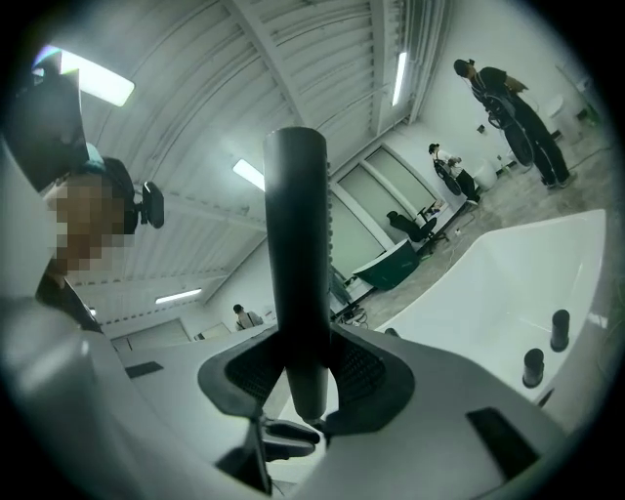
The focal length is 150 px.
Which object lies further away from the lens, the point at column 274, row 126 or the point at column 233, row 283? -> I think the point at column 233, row 283.
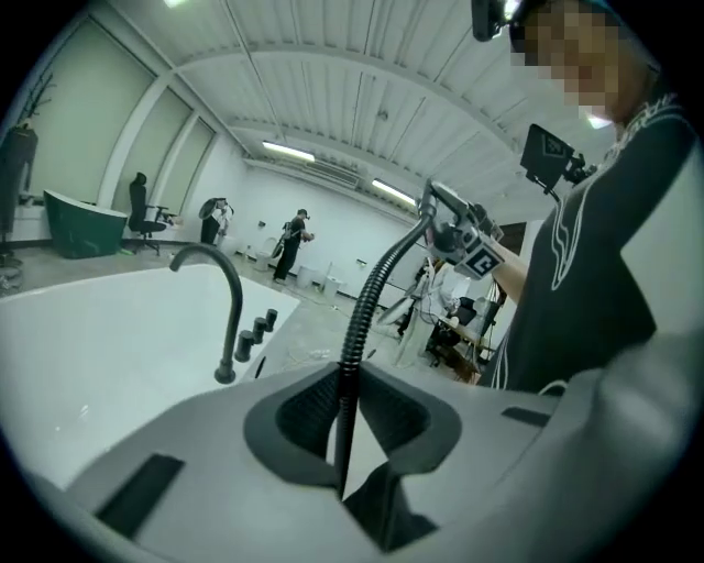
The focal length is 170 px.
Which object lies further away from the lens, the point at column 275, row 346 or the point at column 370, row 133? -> I think the point at column 370, row 133.
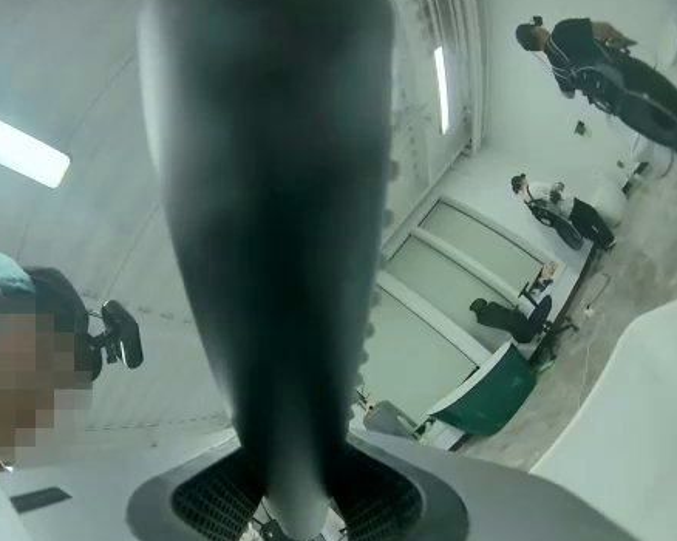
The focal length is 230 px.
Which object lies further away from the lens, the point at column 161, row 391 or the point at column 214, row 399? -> I think the point at column 214, row 399.
